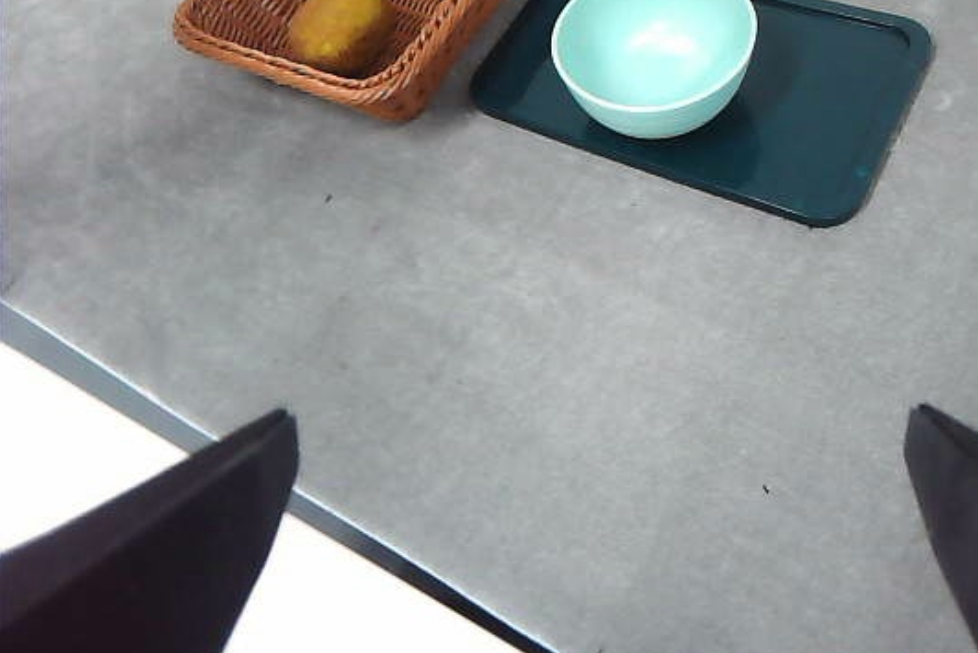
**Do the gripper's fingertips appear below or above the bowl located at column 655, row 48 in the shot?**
below

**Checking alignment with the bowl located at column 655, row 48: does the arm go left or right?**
right

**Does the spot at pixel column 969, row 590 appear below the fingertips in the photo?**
yes

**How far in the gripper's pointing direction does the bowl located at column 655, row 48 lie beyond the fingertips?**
0.435 m

